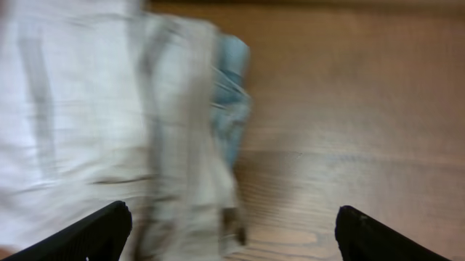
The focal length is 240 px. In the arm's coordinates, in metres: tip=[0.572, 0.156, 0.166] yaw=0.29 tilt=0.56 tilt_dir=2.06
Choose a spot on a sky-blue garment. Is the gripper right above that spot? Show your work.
Sky-blue garment: pixel (231, 101)
Spot straight below the gripper: (251, 175)
Error right in the picture: about -0.015 m
Error up in the picture: about 0.070 m
Picture right, in the arm's axes = (cos(yaw), sin(yaw)) = (cos(0.29), sin(0.29)) = (0.958, 0.286)
Picture up, in the arm's axes = (-sin(yaw), cos(yaw)) = (-0.286, 0.958)
Move = error right * picture right + error up * picture up = -0.015 * (0.958, 0.286) + 0.070 * (-0.286, 0.958) = (-0.034, 0.063) m
New position = tip + move = (0.572, 0.156) + (-0.034, 0.063) = (0.538, 0.219) m
Length of the move = sqrt((-0.034)^2 + 0.063^2) = 0.072 m
Lined up (within 0.02 m)? 0.072 >= 0.02, so no
